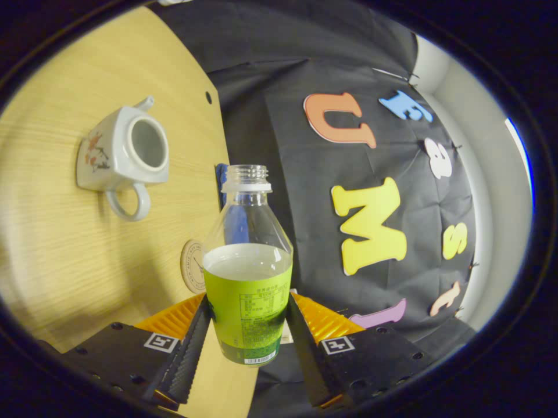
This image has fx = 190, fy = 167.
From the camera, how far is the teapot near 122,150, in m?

0.075 m.

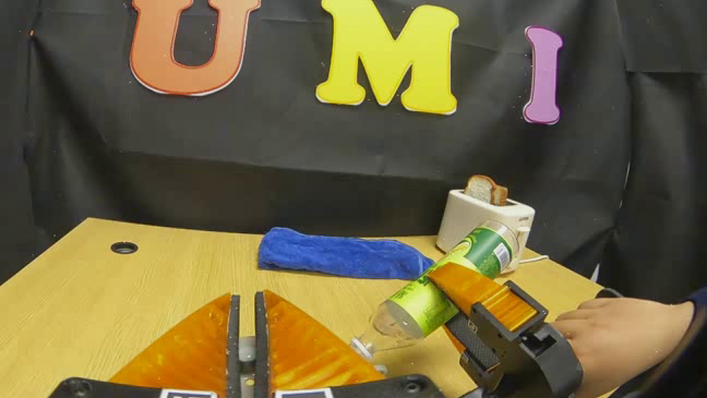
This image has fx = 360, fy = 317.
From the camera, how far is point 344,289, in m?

0.579 m.

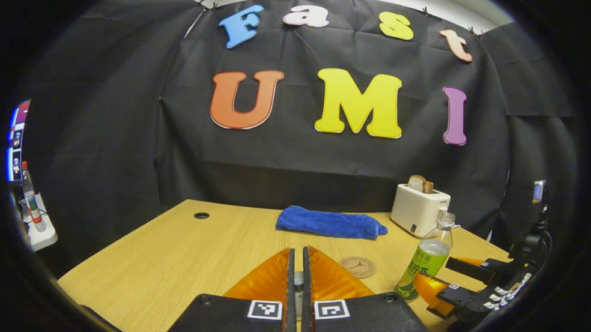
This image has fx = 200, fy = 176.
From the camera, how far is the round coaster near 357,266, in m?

0.357 m.

